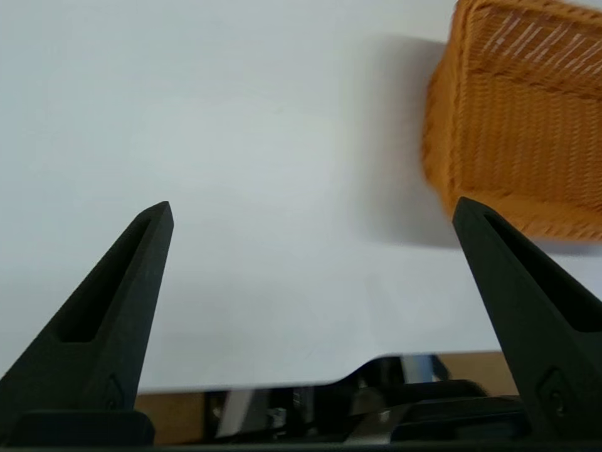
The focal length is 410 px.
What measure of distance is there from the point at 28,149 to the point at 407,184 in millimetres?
343

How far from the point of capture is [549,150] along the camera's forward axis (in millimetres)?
441

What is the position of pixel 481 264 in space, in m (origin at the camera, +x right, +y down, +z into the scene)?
(0.050, 0.011, 0.113)

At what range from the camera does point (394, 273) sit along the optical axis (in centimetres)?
41.2

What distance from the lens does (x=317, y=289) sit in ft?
1.283

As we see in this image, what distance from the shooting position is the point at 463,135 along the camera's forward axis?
1.359 feet

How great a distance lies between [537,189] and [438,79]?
0.171 metres

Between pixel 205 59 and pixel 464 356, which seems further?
pixel 464 356

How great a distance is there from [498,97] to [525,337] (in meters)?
0.396

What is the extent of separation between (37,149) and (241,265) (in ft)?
0.640

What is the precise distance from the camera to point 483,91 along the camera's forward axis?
16.48 inches

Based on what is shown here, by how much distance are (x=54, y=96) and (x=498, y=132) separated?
0.418 m

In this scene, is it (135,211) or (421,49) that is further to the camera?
(421,49)

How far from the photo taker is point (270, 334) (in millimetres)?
379

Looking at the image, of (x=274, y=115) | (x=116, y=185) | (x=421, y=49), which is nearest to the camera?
(x=116, y=185)

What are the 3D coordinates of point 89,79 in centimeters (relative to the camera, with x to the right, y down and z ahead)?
(-17.7, -12.3, 33.3)

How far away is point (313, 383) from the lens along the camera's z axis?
0.394m

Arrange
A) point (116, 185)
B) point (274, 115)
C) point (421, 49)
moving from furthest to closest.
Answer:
point (421, 49)
point (274, 115)
point (116, 185)

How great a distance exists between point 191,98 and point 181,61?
3.2 centimetres

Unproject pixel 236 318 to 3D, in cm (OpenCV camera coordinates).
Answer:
(-6.0, 8.5, 37.0)

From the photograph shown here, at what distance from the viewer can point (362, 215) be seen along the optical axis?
15.82 inches

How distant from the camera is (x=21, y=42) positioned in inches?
12.54

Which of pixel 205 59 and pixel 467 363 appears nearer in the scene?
pixel 205 59
